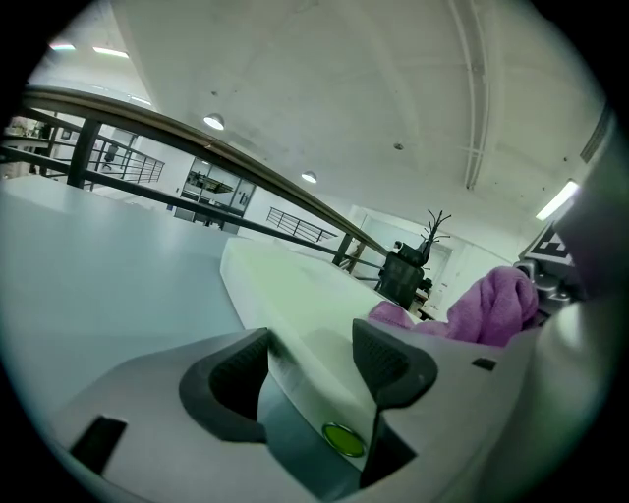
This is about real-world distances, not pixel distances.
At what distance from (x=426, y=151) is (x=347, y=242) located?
3414 mm

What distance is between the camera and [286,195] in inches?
24.88

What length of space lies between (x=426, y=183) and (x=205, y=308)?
4805 mm

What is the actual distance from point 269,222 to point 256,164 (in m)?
6.038

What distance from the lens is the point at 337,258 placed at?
3.661 feet

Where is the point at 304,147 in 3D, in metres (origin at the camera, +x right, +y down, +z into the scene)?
(-0.339, -3.140, 3.933)

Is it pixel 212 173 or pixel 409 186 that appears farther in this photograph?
pixel 212 173

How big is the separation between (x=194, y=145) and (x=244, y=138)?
5.495 meters

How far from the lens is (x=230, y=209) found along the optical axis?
5927 mm

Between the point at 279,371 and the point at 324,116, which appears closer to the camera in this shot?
the point at 279,371

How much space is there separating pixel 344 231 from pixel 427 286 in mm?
3991

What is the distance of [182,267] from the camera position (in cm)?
18.1

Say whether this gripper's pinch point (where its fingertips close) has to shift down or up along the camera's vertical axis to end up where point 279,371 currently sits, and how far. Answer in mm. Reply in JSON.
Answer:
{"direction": "down", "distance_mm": 48}

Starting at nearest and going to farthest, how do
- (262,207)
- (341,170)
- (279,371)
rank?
(279,371) < (341,170) < (262,207)

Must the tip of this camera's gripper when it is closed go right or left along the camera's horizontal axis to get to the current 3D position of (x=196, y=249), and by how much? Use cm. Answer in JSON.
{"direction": "left", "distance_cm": 24.8}

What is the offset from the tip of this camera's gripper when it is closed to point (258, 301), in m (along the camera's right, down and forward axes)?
(-0.055, -0.012, 0.007)

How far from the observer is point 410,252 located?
1.454 m

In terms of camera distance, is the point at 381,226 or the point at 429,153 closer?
the point at 429,153

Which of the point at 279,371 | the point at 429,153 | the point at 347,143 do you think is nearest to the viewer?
the point at 279,371

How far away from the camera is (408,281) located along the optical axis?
1.383m

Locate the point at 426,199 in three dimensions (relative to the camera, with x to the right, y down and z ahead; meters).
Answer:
(3.106, -1.461, 3.482)

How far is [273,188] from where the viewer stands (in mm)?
577

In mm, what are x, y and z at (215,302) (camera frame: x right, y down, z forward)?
(-127, 64, 163)

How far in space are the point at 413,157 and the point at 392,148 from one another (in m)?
0.550

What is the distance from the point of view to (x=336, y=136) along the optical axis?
3150 mm

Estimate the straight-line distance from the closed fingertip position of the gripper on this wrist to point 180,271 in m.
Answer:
0.216

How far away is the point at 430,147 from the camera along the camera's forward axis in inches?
91.92
